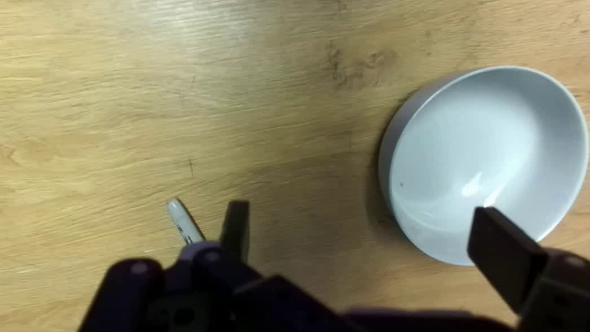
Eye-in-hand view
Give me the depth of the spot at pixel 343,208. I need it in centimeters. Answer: It's about 42.8cm away.
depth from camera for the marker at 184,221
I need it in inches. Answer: That's 15.5in.
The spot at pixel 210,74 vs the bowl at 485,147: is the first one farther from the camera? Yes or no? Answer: no
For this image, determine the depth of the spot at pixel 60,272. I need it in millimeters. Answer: Close to 397mm.
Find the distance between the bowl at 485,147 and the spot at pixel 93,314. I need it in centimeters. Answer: Around 41.9cm.
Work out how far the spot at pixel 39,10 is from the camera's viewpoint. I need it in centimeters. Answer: I'd say 33.6cm.
